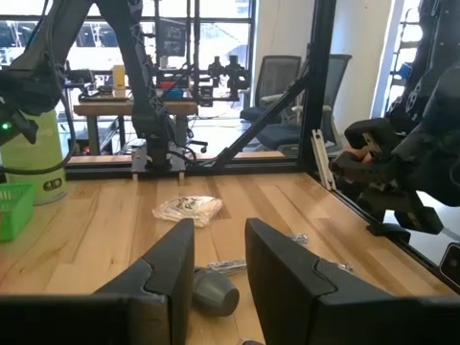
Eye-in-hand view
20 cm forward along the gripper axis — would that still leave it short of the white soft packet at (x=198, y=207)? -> yes
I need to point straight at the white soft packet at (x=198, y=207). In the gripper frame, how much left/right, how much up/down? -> 0.6 cm to the left, 18.3 cm down
